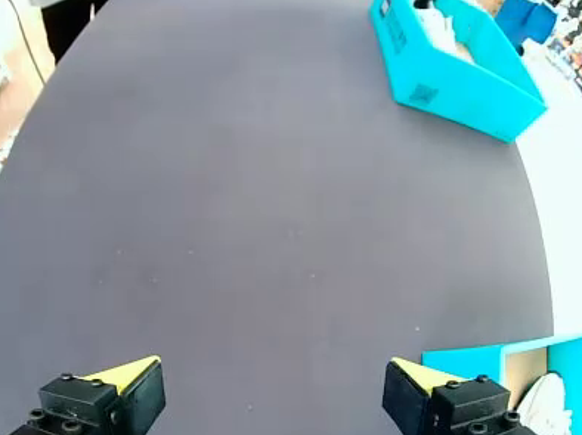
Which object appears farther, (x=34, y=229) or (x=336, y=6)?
(x=336, y=6)

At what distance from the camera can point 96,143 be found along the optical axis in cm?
37.7

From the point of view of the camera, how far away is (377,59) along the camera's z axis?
55.4 centimetres

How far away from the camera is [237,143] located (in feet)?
1.350

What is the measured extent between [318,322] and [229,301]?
0.337ft

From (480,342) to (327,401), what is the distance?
0.804ft

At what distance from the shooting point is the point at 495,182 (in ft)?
1.604

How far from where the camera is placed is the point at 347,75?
1.679 feet

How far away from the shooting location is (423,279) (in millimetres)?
382

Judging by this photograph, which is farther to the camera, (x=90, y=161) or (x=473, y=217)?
(x=473, y=217)

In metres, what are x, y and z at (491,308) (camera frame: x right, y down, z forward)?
(0.306, 0.129, 0.386)

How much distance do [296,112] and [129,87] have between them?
0.897ft

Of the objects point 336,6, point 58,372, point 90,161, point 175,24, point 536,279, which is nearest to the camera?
point 58,372

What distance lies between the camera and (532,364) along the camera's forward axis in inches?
14.03

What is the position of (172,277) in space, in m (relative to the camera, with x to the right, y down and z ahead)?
(-0.134, 0.066, 0.327)

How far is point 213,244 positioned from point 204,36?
16.27 inches

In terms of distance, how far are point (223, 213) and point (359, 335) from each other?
0.714 feet

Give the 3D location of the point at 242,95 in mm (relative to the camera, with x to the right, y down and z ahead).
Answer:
(-71, -190, 450)

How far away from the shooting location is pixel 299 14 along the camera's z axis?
22.92 inches

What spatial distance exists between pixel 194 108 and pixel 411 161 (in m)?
0.337

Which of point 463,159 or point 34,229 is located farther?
point 463,159

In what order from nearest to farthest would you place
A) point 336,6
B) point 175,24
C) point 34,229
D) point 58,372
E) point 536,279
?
point 58,372
point 34,229
point 536,279
point 175,24
point 336,6

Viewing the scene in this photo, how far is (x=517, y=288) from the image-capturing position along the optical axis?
16.22 inches
